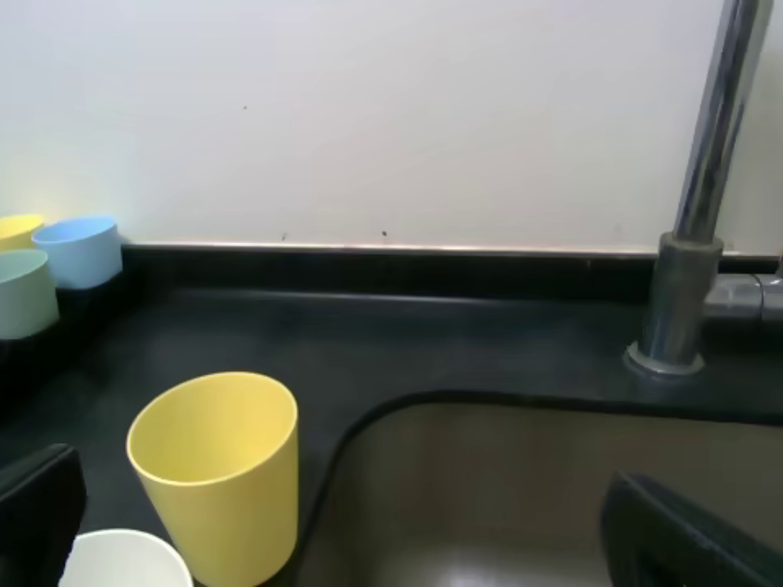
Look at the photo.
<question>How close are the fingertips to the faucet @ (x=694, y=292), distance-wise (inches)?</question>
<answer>13.5in.</answer>
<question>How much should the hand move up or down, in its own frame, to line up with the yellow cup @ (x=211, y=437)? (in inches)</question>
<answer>Down 4.6in.</answer>
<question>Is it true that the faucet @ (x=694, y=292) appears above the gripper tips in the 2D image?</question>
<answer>Yes.</answer>
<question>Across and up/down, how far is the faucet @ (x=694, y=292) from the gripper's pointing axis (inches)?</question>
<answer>Right 8.9in, then down 3.3in.</answer>
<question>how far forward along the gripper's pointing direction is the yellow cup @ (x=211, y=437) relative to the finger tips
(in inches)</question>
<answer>5.4in.</answer>
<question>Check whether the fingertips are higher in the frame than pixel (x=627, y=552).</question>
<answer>Yes.</answer>
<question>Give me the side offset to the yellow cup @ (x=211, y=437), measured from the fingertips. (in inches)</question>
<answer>Left 2.7in.</answer>
